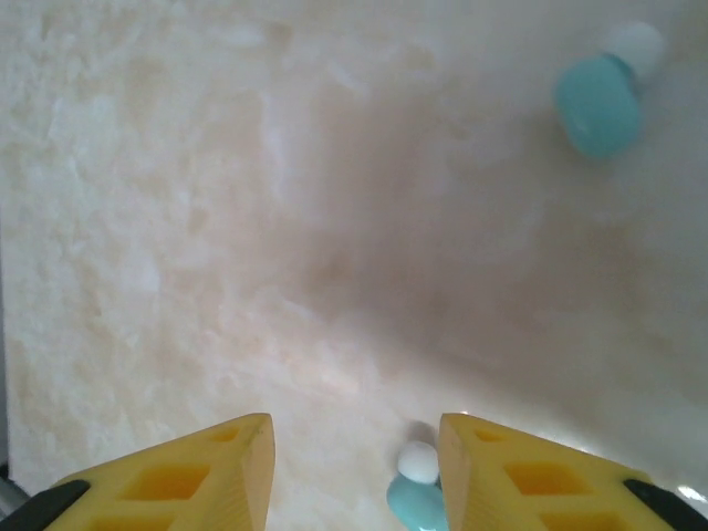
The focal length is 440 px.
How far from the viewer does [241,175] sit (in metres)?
0.165

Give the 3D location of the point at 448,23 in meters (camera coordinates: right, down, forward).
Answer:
(0.026, -0.067, 0.118)

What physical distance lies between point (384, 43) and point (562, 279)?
8.4 centimetres

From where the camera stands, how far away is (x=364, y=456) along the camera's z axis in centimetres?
14.5

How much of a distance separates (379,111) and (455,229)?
43mm

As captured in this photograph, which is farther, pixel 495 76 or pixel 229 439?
pixel 495 76

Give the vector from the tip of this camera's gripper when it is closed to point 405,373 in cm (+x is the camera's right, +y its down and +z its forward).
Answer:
(1.5, -0.4, 4.1)

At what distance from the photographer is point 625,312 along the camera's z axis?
102 millimetres

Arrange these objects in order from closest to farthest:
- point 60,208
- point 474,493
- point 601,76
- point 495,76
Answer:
point 474,493 → point 601,76 → point 495,76 → point 60,208

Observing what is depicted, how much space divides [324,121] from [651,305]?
0.347 feet

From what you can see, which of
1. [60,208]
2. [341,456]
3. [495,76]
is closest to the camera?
[495,76]

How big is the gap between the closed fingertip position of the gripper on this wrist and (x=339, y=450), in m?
0.064

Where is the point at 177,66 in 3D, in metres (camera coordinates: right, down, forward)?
(-0.073, -0.084, 0.179)

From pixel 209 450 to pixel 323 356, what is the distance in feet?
0.260

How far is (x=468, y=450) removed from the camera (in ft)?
0.237

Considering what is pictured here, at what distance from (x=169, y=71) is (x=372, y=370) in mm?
149

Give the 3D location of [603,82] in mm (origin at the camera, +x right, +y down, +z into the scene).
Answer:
(51, -39, 89)

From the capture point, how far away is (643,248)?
99 millimetres

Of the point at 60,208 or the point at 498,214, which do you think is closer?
the point at 498,214

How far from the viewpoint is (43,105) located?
0.798ft

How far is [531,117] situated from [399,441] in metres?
0.102

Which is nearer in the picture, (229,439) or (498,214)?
(229,439)

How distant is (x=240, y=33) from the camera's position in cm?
15.9

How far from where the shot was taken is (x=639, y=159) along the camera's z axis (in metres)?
0.097

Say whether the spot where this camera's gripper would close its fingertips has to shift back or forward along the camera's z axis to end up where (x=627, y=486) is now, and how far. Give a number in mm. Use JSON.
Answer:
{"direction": "back", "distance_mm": 32}

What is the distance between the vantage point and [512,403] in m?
0.118

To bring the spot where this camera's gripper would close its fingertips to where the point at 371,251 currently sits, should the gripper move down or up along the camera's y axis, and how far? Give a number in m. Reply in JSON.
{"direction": "up", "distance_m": 0.041}
